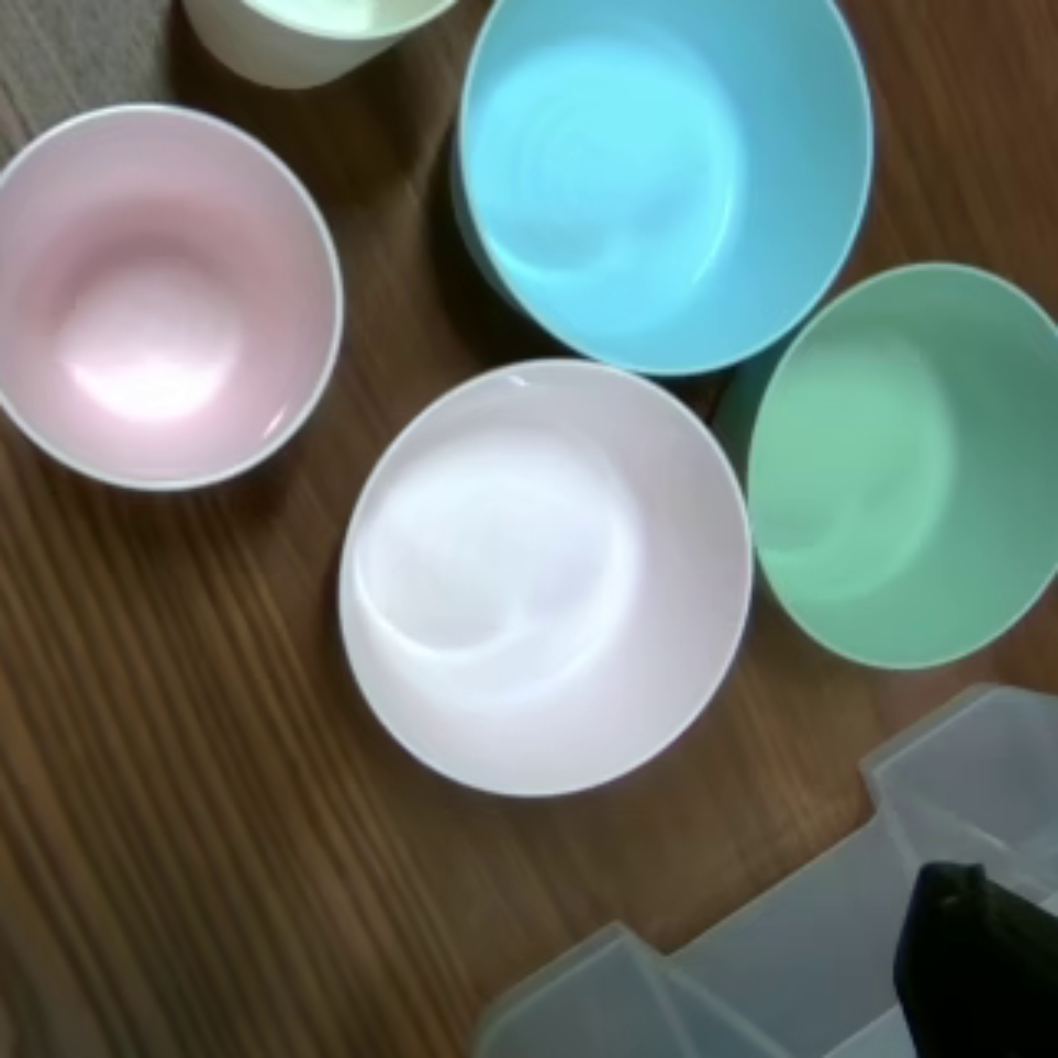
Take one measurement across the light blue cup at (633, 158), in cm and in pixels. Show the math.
Real span ≈ 11.4 cm
Edges: (459, 158), (871, 158)
Apparent span = 871 - 459 = 412 px
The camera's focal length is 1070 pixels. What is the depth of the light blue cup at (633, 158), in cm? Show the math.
Distance from the camera = focal length · real span / apparent span = 1070 · 11.4 / 412 = 29.6 cm
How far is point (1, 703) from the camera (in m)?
0.30
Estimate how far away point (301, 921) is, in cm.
33.4
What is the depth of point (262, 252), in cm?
26.3
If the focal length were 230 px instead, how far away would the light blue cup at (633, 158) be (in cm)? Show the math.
Distance from the camera = focal length · real span / apparent span = 230 · 11.4 / 412 = 6.4 cm
